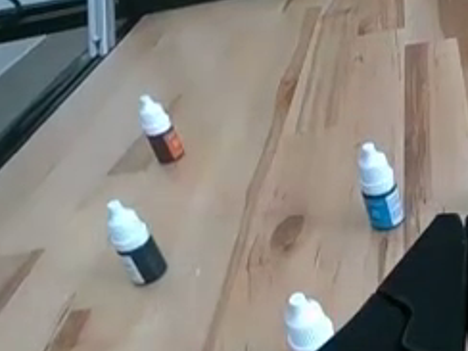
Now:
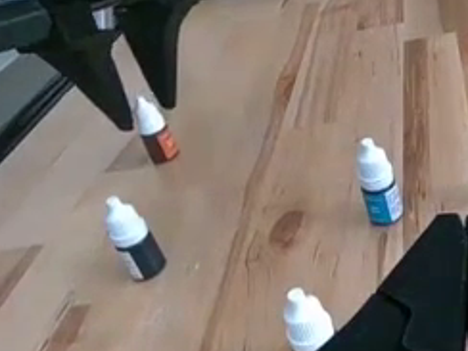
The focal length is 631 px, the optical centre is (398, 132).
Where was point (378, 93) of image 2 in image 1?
[379, 97]
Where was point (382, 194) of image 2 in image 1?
[383, 199]
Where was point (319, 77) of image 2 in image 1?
[320, 82]
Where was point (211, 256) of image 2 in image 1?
[213, 260]
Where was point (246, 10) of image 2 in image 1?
[247, 14]
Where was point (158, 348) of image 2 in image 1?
out of view
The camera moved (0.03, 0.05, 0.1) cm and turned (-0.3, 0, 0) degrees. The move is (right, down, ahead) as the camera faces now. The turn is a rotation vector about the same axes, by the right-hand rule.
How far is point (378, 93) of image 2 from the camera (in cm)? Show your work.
Match in image 1: (379, 97)
Lens distortion: small
With the camera's turn undone = (379, 97) rotated by (0.3, 0, 0) degrees = (379, 94)
Shift in x = 379 - 378 = 1 px, too small to triangulate
Depth by eye ≈ 46.1 cm
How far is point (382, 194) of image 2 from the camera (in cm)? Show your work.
Match in image 1: (383, 199)
Lens distortion: small
With the camera's turn undone = (383, 199) rotated by (0.3, 0, 0) degrees = (383, 196)
Shift in y = 196 - 194 = 2 px, too small to triangulate
Depth by eye ≈ 32.5 cm
